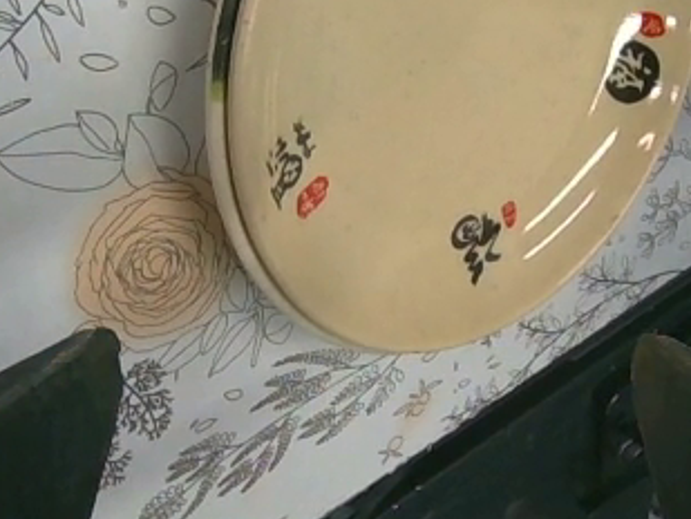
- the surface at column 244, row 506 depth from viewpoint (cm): 24.5
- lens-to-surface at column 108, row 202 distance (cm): 18.4
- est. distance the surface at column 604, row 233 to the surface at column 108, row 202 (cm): 14.7
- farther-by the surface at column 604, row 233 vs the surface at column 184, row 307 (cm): 5.2
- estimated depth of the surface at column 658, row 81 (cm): 25.2
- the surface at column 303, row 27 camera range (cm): 18.8
